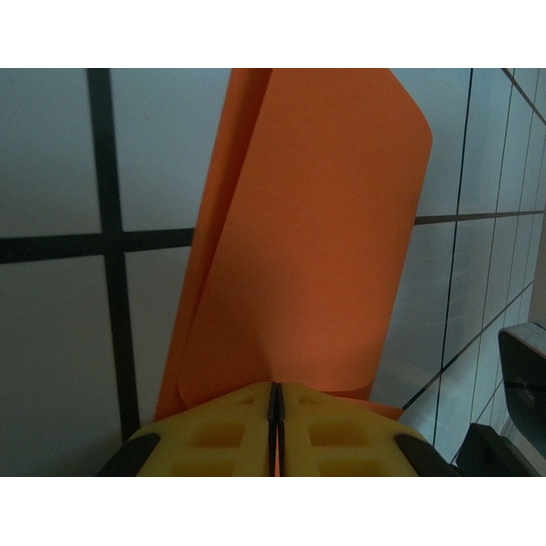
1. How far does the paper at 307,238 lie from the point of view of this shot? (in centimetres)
Around 9.8cm.
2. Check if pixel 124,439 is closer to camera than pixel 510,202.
Yes.
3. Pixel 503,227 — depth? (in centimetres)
Around 30.0cm.
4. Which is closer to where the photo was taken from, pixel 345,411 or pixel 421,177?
Pixel 345,411.
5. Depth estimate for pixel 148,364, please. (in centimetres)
Around 7.1cm.
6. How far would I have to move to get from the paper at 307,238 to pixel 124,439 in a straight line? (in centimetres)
Around 6.7cm.
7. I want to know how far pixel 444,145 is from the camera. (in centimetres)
Around 17.1cm.
